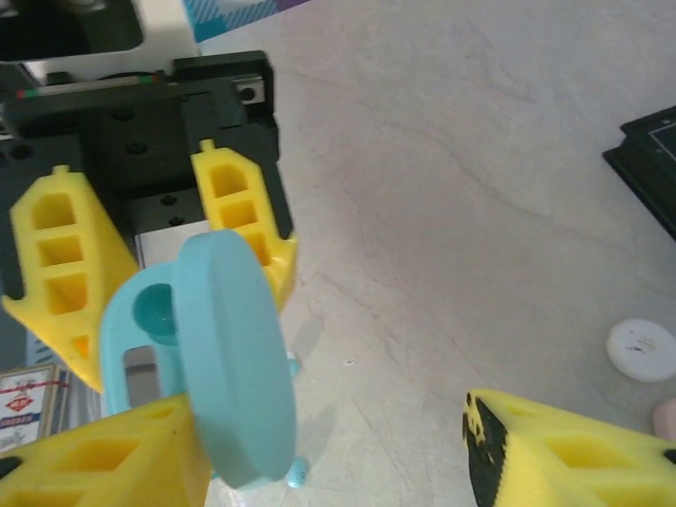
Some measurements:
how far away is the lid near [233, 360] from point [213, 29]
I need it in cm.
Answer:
Around 69.7 cm.
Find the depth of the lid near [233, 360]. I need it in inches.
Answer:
I'd estimate 3.2 in.
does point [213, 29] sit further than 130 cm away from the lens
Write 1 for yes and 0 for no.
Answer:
0
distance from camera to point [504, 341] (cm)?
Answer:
It's about 35.4 cm away.
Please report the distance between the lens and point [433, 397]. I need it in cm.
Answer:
34.2 cm or so.
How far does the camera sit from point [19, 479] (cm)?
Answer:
The camera is 5.9 cm from point [19, 479].
